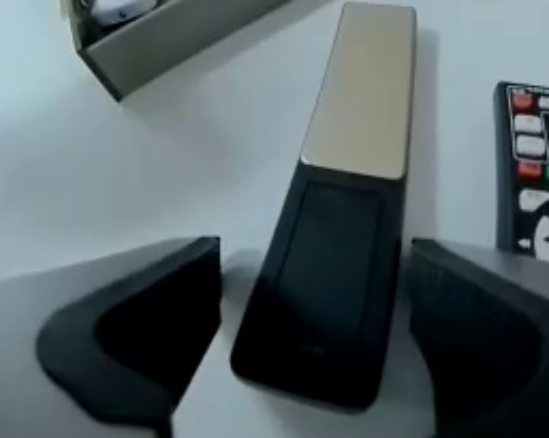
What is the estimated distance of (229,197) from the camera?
136 mm

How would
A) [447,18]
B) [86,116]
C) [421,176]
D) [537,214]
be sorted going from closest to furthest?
[537,214] → [421,176] → [447,18] → [86,116]

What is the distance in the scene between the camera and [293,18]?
0.166m

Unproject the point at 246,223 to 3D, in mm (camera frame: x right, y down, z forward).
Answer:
(-11, 2, 132)

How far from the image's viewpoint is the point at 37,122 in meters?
0.178

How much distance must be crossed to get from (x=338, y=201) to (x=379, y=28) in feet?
0.285

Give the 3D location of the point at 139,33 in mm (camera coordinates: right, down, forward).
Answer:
(-72, -89, 141)

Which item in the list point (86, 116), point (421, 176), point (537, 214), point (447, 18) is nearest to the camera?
point (537, 214)

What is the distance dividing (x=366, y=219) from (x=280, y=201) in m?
0.034

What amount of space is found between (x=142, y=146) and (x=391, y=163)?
4.61 inches

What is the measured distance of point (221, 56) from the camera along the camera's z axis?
0.166 meters

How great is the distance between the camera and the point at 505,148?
0.103 metres

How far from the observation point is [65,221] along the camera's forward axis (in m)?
0.149

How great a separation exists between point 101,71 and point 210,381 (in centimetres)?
14.8

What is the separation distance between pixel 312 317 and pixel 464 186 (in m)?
0.074

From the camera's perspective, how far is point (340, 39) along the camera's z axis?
132mm

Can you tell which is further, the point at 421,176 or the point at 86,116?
the point at 86,116

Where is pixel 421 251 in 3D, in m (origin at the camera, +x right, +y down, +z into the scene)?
(0.048, 0.013, 0.105)

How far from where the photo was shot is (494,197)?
0.367ft

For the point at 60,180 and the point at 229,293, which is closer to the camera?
the point at 229,293

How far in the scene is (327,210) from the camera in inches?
4.70

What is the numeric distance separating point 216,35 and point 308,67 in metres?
0.062

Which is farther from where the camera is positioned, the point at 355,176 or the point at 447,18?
the point at 447,18
